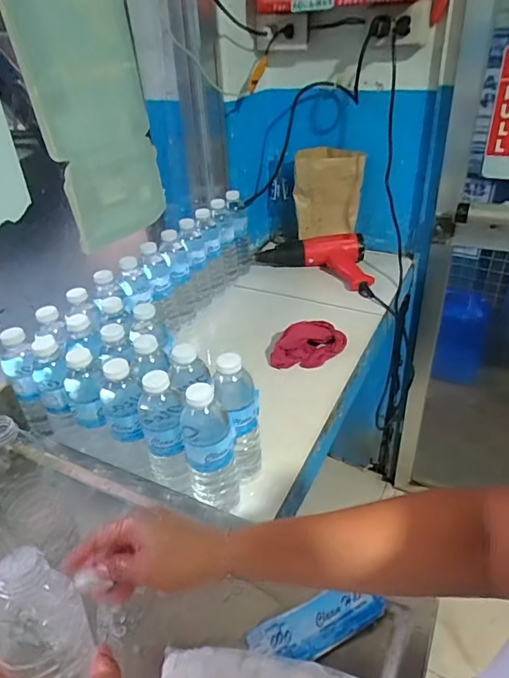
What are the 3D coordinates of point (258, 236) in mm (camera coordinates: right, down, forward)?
(12, -283, 1315)

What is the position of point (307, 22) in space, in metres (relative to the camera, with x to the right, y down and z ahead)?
(0.114, -0.678, 1.022)

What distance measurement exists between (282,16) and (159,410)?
0.899 meters

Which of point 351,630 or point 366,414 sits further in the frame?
point 366,414

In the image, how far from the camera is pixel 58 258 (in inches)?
29.57

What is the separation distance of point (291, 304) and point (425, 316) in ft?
1.825

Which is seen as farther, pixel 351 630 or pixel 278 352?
pixel 278 352

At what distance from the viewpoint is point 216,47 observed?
40.40 inches

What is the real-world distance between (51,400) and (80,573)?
312 mm

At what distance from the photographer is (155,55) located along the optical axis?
41.62 inches

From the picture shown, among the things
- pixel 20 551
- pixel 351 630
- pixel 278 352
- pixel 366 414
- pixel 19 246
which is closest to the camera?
pixel 20 551

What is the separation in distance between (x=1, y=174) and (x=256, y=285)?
2.031 ft

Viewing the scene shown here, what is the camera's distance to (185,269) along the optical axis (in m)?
0.971

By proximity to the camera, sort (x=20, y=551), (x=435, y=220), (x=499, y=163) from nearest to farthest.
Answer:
(x=20, y=551), (x=499, y=163), (x=435, y=220)

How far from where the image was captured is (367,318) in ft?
3.394

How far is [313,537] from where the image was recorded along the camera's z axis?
0.381m

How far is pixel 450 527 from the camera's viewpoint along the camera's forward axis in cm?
37.0

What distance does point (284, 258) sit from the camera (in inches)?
47.48

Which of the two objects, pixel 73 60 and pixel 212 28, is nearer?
pixel 73 60

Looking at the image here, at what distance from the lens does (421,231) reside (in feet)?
3.757

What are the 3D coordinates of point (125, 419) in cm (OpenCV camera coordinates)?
(-16.6, 10.3, 61.6)

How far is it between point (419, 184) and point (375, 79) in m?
0.258

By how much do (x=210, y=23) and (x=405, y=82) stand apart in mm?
453
